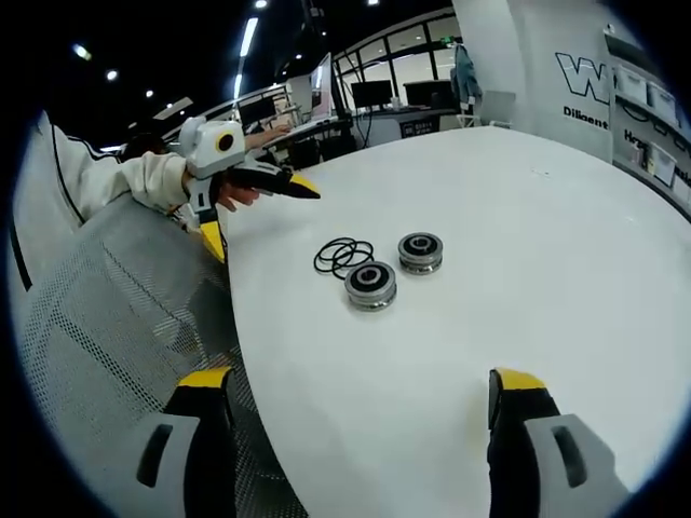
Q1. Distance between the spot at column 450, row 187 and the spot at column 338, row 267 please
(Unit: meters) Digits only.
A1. 0.228

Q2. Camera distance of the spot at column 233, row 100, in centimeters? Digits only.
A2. 394.5

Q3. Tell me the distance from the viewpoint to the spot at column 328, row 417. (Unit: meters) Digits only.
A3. 0.120

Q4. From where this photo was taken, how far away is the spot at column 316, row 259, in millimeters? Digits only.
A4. 247

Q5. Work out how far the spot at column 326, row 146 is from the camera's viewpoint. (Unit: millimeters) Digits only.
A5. 2739

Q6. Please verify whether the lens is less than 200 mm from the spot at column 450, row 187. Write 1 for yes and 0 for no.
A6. 0

